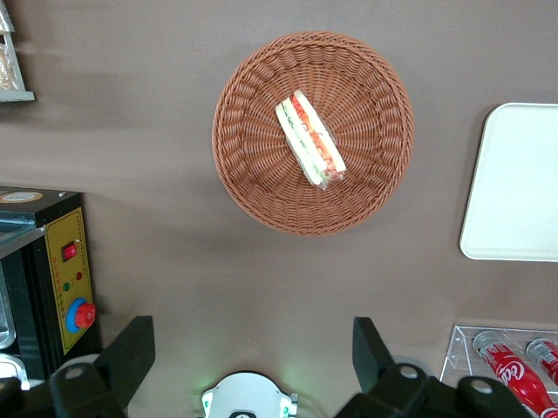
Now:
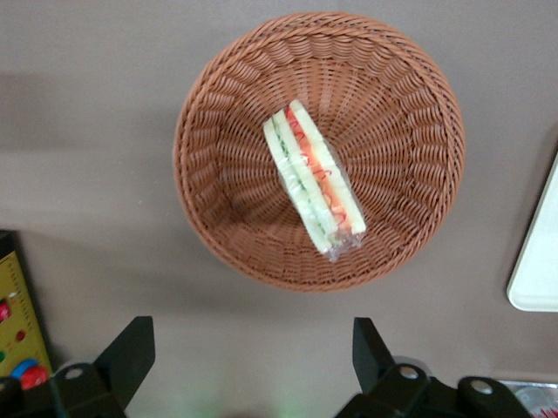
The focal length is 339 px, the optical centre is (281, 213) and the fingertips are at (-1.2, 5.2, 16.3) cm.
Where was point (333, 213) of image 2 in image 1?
[324, 159]
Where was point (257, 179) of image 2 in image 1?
[269, 149]
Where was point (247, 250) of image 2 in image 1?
[260, 203]
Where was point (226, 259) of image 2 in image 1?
[245, 208]
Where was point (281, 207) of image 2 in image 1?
[286, 171]
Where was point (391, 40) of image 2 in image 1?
[360, 49]
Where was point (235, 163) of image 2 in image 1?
[254, 137]
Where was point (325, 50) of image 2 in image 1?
[318, 57]
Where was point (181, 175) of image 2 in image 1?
[217, 141]
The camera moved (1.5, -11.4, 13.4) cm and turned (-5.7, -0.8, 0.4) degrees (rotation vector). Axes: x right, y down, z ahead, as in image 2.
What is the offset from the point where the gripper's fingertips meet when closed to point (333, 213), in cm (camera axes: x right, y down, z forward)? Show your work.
Match in image 1: (324, 159)
Lens distortion: small
With the camera's turn undone = (324, 159) rotated by (5.7, 0.8, -0.4) degrees = (329, 123)
Shift in y = 123 - 213 = -90 px
Pixels from centre = 123 - 213 = -90 px
Depth = (focal length * move down - pixels from centre * move ahead) / shift = (339 * (-11.4) - (-90) * 13.4) / (-90) = (-3864.6 - (-1206)) / (-90) = -2658.6 / (-90) = 29.5 cm
Right of the camera = (x - centre x) * depth / focal length = (333 - 281) * 29.5 / 339 = 4.5 cm
Down from the camera = (y - centre y) * depth / focal length = (213 - 213) * 29.5 / 339 = 0.0 cm
From the fingertips = (right, down, depth) - fingertips = (4.5, 0.0, 29.5) - (-1.2, 5.2, 16.3) = (5.7, -5.2, 13.2) cm
If I closed now, would that point be between the fingertips? no
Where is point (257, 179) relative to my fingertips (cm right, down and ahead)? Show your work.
Match in image 1: (269, 149)
Lens distortion: small
With the camera's turn undone = (269, 149) rotated by (5.7, 0.8, -0.4) degrees = (273, 113)
Shift in y = 113 - 179 = -66 px
Pixels from centre = 113 - 213 = -100 px
Depth = (focal length * move down - pixels from centre * move ahead) / shift = (339 * (-11.4) - (-100) * 13.4) / (-66) = (-3864.6 - (-1340)) / (-66) = -2524.6 / (-66) = 38.3 cm
Right of the camera = (x - centre x) * depth / focal length = (257 - 281) * 38.3 / 339 = -2.7 cm
Down from the camera = (y - centre y) * depth / focal length = (179 - 213) * 38.3 / 339 = -3.8 cm
From the fingertips = (right, down, depth) - fingertips = (-2.7, -3.8, 38.3) - (-1.2, 5.2, 16.3) = (-1.5, -9.0, 22.0) cm
If I closed now, would that point be between the fingertips? no
